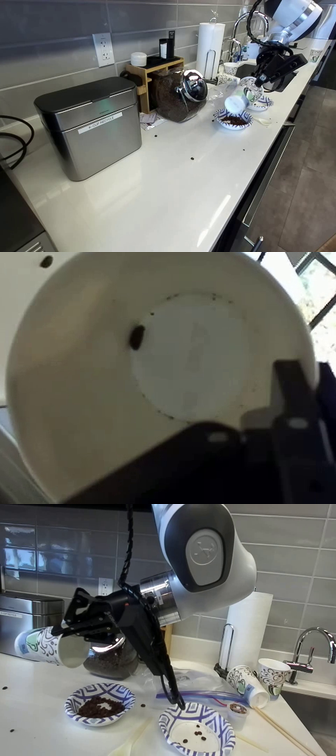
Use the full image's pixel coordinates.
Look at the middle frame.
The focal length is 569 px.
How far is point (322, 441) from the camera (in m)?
0.117
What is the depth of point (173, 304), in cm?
20.3
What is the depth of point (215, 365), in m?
0.207
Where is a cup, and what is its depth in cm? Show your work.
Location: (84, 382)
Endpoints: (6, 400), (284, 289)
Size in the image = sqrt((284 - 6)^2 + (400 - 289)^2) = 299 px
True size ≈ 9.3 cm
Depth = focal length * true size / size in the image = 569 * 9.3 / 299 = 17.7 cm
